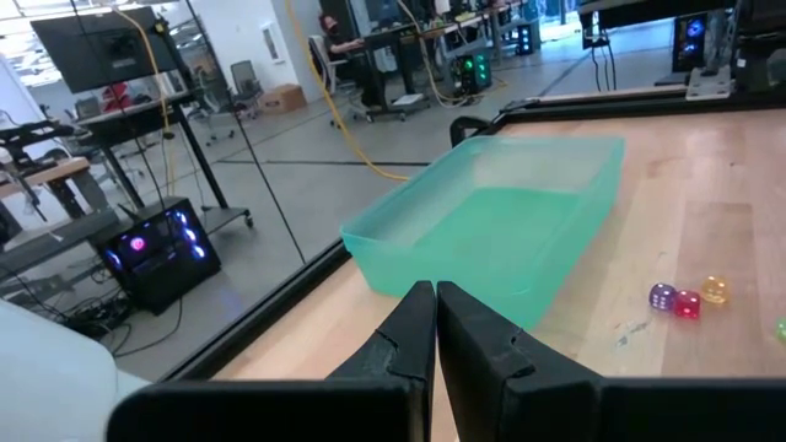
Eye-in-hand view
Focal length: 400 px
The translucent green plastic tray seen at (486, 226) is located 33.5 centimeters from the end effector's fingertips.
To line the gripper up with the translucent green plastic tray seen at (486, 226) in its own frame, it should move 8.7 centimeters right and 9.4 centimeters down.
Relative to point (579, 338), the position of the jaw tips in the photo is higher.
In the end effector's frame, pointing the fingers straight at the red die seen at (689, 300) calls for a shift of 18.5 centimeters right and 8.2 centimeters down.
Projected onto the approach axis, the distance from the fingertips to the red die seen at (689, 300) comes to 13.4 centimeters.
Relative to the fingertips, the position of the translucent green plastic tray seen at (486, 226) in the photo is higher.
